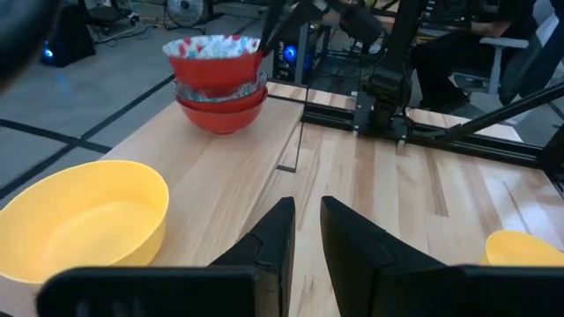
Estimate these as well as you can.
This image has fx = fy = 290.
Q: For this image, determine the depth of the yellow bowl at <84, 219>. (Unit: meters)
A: 0.254 meters
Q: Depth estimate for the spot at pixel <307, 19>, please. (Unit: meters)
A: 0.300 meters
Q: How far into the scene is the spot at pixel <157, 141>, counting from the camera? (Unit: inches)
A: 14.4 inches
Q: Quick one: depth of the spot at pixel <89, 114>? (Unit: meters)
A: 2.133 meters
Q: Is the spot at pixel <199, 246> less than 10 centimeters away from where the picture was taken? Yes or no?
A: No
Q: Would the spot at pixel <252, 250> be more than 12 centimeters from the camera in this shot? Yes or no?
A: No
